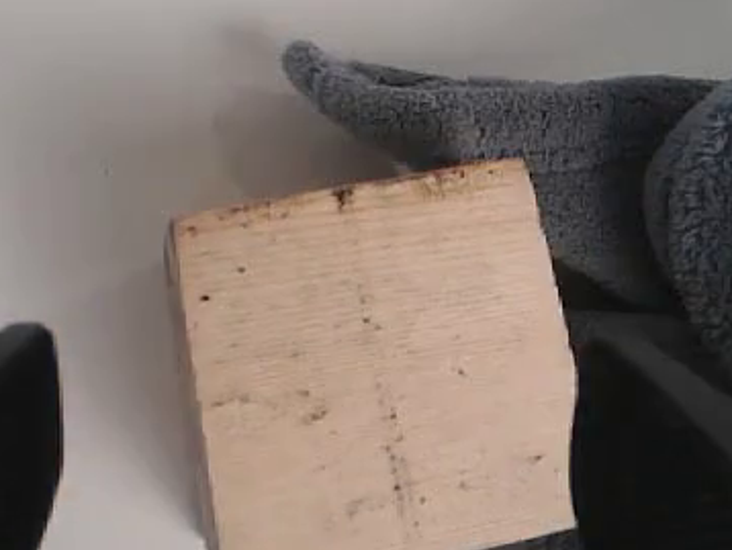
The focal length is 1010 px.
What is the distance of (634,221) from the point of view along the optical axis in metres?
0.264

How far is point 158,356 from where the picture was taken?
273 mm

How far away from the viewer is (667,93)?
10.40 inches

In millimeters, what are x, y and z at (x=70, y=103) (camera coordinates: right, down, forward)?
(-83, -48, 275)

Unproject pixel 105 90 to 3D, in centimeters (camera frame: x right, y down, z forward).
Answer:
(-7.3, -5.2, 27.7)

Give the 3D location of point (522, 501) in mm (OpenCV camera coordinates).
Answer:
(31, 45, 213)

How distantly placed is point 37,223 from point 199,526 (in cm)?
9.1

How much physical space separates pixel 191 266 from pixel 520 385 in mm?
72

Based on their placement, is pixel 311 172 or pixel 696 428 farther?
pixel 311 172

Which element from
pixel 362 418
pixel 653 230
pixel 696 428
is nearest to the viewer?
pixel 696 428

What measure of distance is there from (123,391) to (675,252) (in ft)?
0.476

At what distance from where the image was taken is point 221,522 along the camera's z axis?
199mm

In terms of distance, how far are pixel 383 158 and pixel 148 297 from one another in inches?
3.06

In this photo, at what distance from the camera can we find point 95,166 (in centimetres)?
27.4

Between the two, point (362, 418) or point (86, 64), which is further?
point (86, 64)

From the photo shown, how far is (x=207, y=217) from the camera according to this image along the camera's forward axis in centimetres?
20.4

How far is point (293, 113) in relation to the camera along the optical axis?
0.288m

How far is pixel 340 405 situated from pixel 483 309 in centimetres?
3.6

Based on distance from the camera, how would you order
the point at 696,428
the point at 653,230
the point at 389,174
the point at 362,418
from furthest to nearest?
the point at 389,174 → the point at 653,230 → the point at 362,418 → the point at 696,428

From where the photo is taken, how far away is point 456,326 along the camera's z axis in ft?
0.699

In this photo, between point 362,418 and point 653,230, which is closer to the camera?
point 362,418

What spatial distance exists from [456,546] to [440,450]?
19 mm

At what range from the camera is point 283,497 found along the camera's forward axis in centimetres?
20.2
